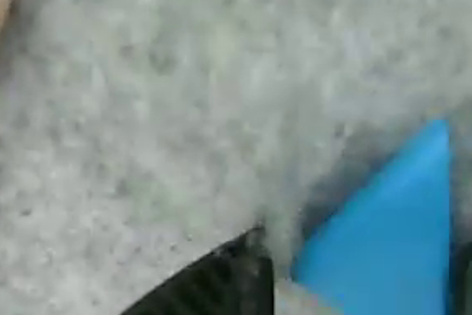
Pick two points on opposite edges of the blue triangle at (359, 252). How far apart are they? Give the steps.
Physical size ≈ 2.3 cm
Edges: (300, 252), (449, 252)
Size in the image = 449 - 300 = 149 px
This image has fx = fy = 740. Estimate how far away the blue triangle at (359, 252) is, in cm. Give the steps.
Distance from the camera = focal length · physical size / size in the image = 740 · 2.3 / 149 = 11.4 cm
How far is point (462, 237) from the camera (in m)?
0.118
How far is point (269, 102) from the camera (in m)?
0.109
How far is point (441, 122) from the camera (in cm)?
10.9
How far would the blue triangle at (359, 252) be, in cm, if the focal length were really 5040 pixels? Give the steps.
Distance from the camera = focal length · physical size / size in the image = 5040 · 2.3 / 149 = 77.8 cm
